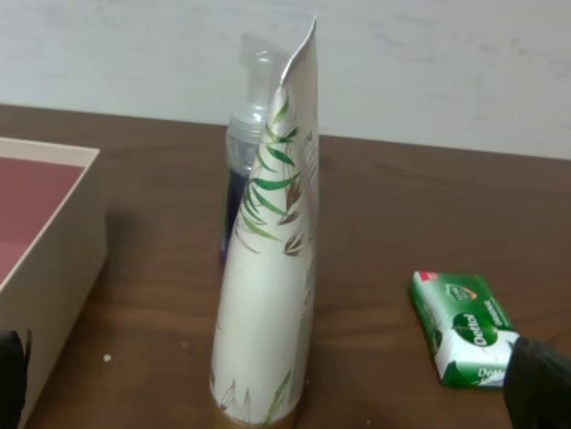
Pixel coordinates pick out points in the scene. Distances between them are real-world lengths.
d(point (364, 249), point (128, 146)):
288 mm.
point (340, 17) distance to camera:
543 mm.
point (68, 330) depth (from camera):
299 mm.
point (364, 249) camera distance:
431 mm.
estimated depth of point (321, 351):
328 mm.
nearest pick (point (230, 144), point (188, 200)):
Point (230, 144).
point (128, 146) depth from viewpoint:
536 mm.
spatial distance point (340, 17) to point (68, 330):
431 mm.
